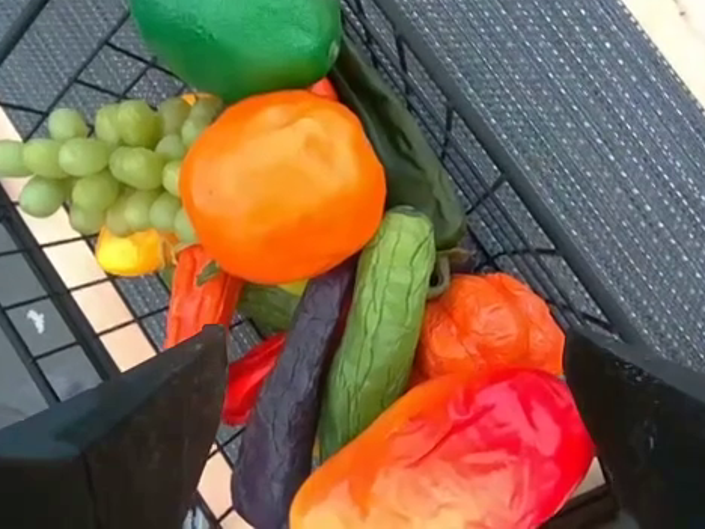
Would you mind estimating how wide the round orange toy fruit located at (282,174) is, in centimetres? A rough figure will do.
7 centimetres
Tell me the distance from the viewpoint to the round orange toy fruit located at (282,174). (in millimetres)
160 millimetres
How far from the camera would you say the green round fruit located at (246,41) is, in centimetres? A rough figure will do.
16 centimetres
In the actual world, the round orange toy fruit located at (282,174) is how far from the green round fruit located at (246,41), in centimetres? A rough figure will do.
5 centimetres
